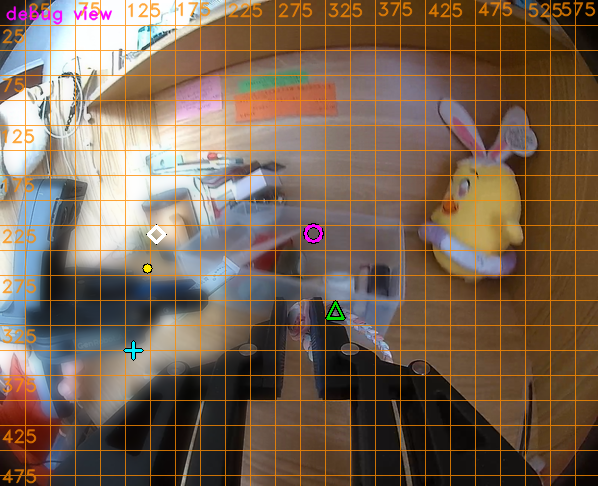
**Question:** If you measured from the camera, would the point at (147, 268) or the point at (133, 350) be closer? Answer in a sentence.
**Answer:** Of the point at (147, 268) and the point at (133, 350), the camera is closer to the point at (133, 350).

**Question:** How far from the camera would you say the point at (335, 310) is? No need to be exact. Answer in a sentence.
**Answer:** The depth of the point at (335, 310) is 5 inches.

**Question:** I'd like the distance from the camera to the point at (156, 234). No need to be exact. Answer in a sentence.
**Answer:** Along the camera's viewing axis, the point at (156, 234) is 14 inches out.

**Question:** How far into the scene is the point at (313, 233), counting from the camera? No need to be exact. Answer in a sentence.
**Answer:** The range from the camera to the point at (313, 233) is 14 inches.

